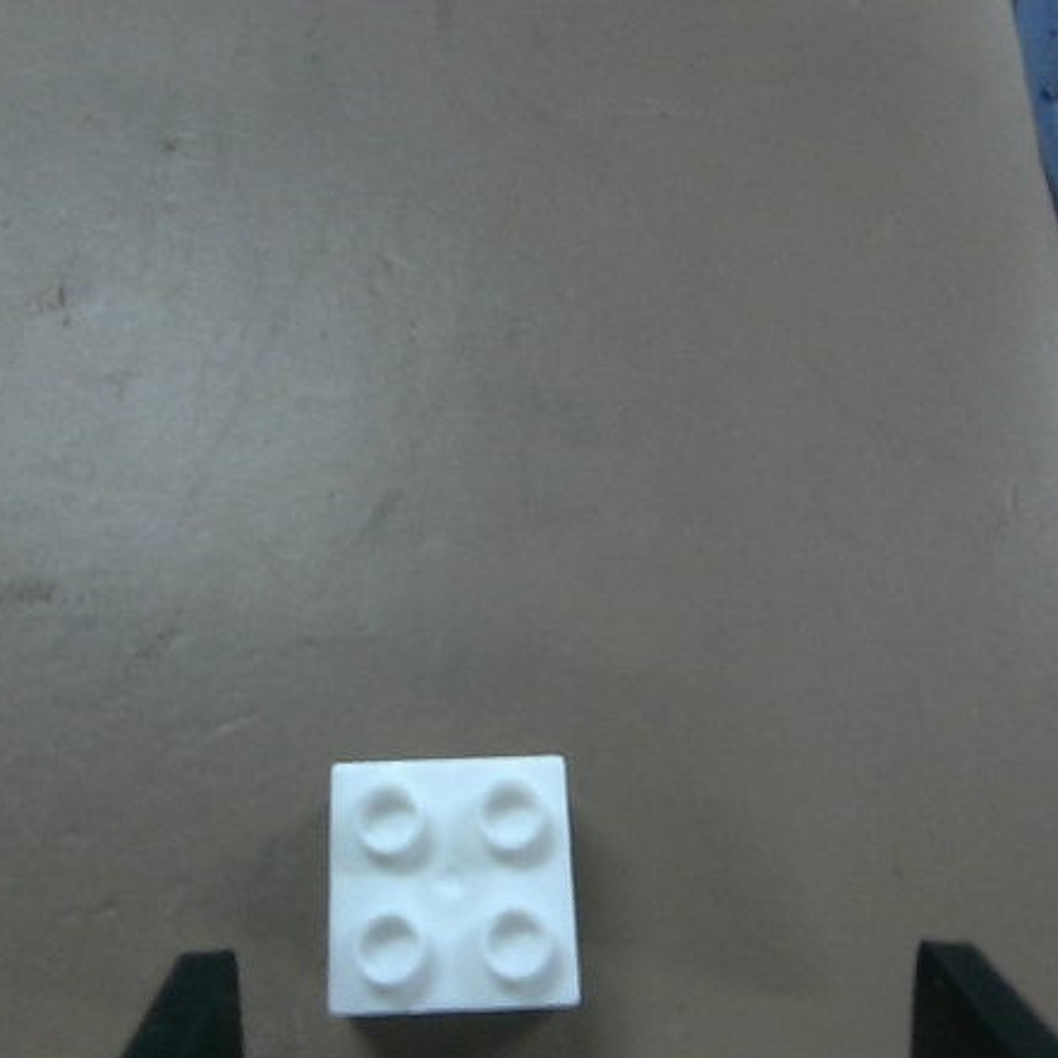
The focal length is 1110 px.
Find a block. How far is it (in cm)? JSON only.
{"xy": [448, 850], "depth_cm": 14.3}
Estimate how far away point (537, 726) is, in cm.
17.0
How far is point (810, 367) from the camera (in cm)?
19.4
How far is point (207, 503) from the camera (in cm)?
18.3
